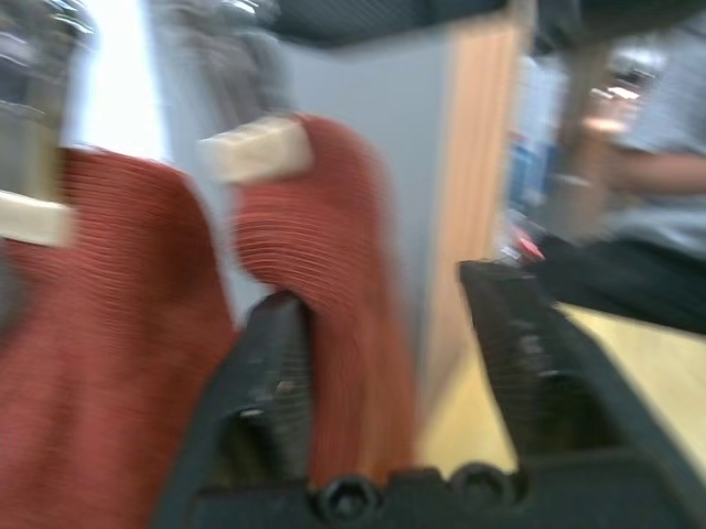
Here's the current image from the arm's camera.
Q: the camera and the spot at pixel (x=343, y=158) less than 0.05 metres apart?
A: no
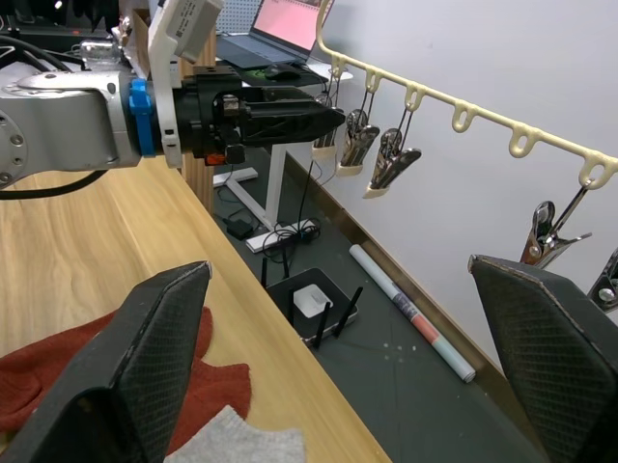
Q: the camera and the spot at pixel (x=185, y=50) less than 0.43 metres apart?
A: yes
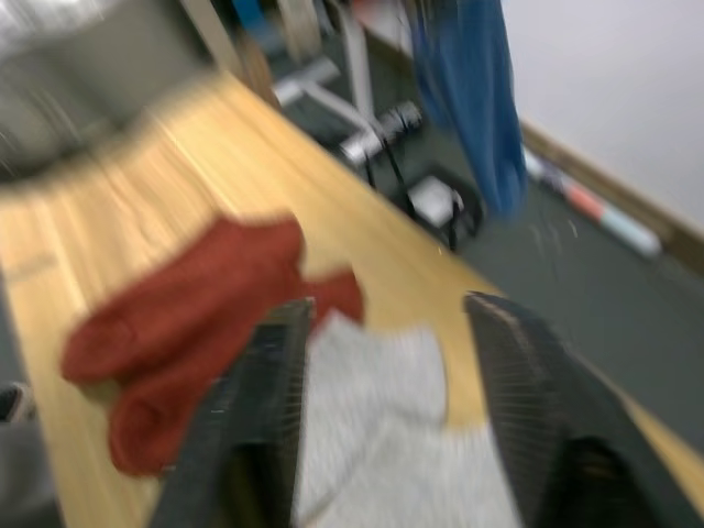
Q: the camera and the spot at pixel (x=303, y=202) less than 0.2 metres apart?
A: no
